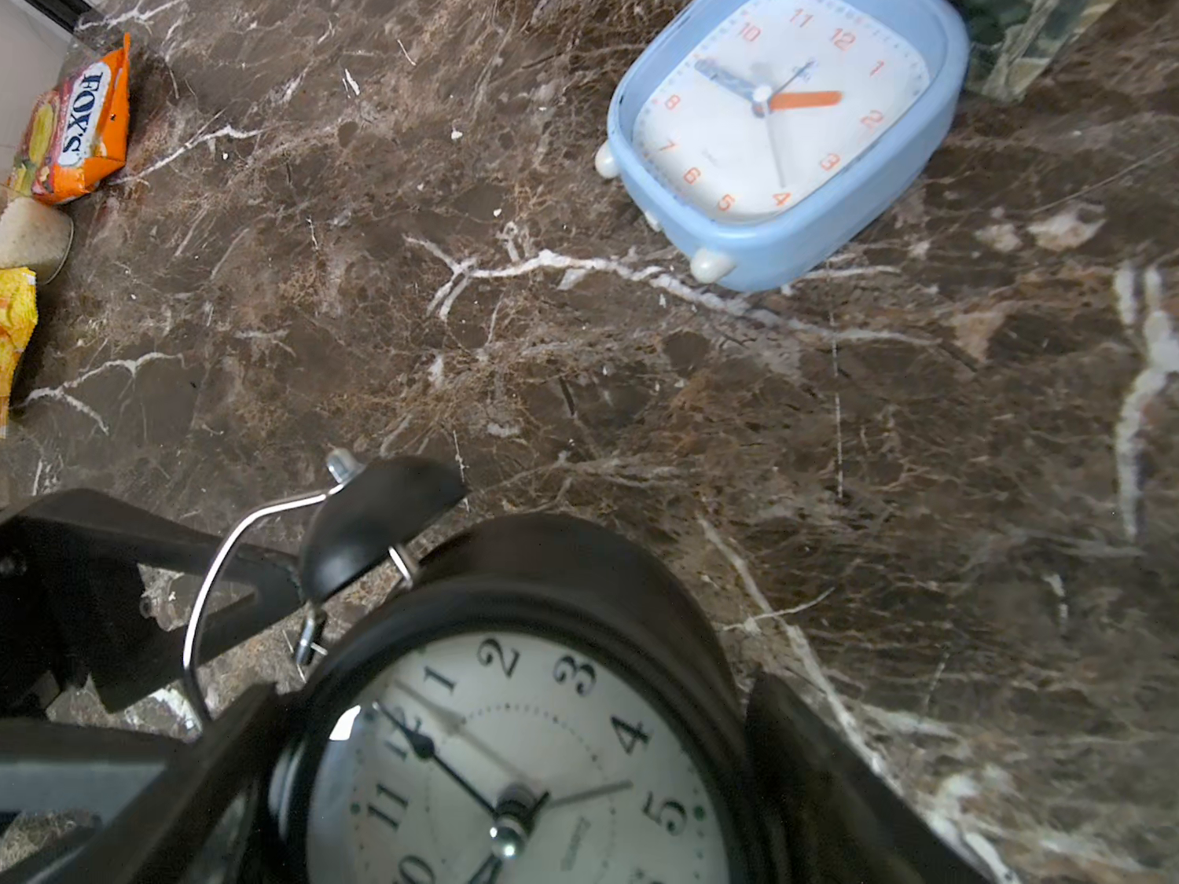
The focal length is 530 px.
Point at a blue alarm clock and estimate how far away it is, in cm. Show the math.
Pixel: (786, 106)
Opposite edges: (689, 5), (887, 207)
Size in the image = √((887 − 689)² + (207 − 5)²) = 283 px
True size ≈ 9.4 cm
Distance = focal length × true size / size in the image = 530 × 9.4 / 283 = 17.6 cm
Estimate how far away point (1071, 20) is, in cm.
15.4
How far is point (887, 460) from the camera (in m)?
0.163
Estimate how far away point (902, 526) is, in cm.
15.8
